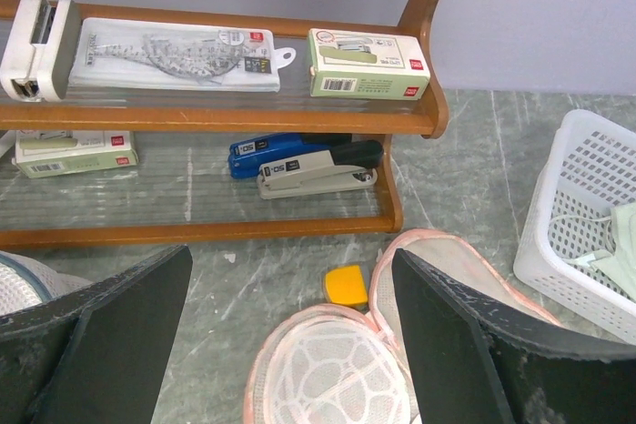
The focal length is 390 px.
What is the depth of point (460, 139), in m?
0.595
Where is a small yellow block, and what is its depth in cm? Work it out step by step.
Location: (343, 284)
Endpoints: (325, 291), (364, 284)
Apparent size = sqrt((364 - 325)**2 + (291 - 284)**2) = 40 px
Physical size ~ 4.3 cm
Depth = focal length * physical size / apparent size = 390 * 4.3 / 40 = 41.9 cm
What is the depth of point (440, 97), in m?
0.370
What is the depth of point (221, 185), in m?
0.480
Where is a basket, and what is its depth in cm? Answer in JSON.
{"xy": [609, 170], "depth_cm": 54.3}
